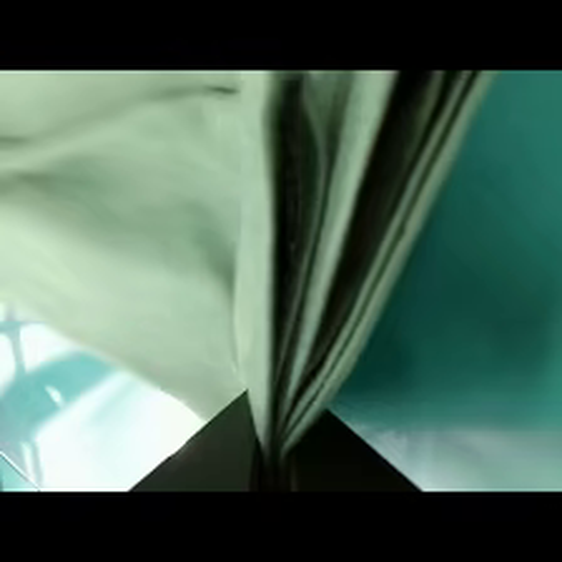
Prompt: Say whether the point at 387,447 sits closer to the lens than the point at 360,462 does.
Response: no

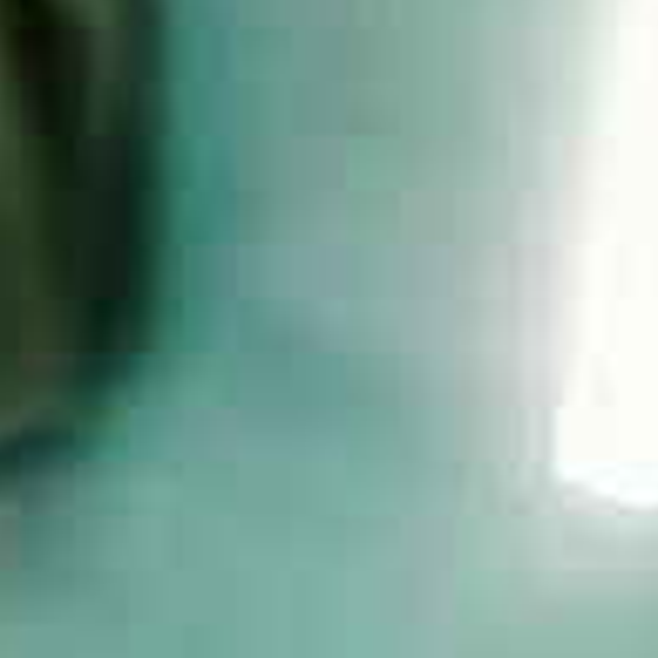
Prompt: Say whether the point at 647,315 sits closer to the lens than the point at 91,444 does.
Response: yes

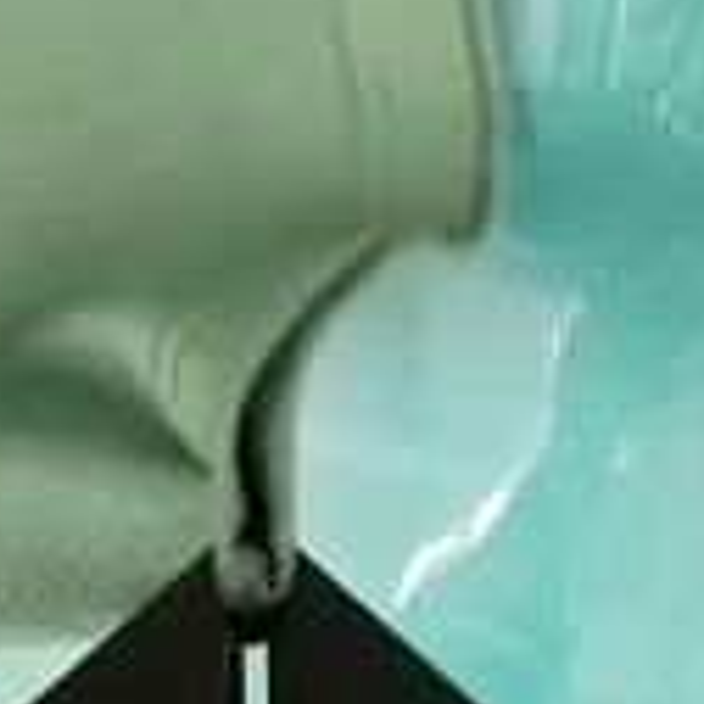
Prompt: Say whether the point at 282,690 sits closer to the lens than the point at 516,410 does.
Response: yes

